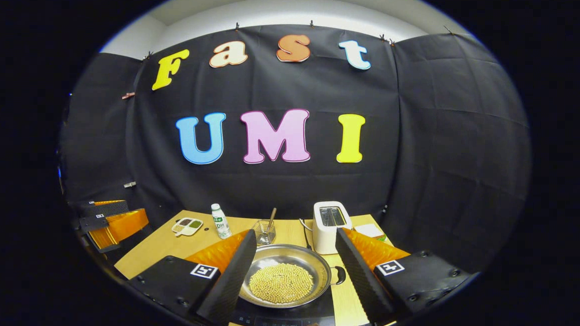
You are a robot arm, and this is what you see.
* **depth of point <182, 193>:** 88.0 centimetres
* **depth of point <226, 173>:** 91.5 centimetres
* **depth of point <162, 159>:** 79.5 centimetres
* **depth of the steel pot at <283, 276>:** 37.7 centimetres
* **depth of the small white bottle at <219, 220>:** 61.0 centimetres
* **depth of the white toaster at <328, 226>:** 50.1 centimetres
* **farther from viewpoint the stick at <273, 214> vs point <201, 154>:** Point <201, 154>
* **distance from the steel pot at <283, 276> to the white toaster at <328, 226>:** 24.7 centimetres
